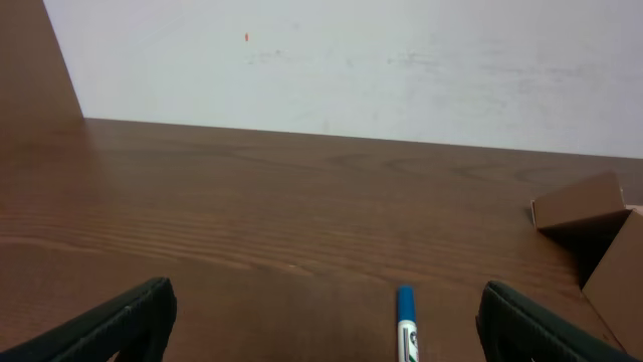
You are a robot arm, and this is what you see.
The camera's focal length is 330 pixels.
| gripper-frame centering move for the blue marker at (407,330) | right 6.7 centimeters, down 14.8 centimeters |
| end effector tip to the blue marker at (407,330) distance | 19.5 centimeters |
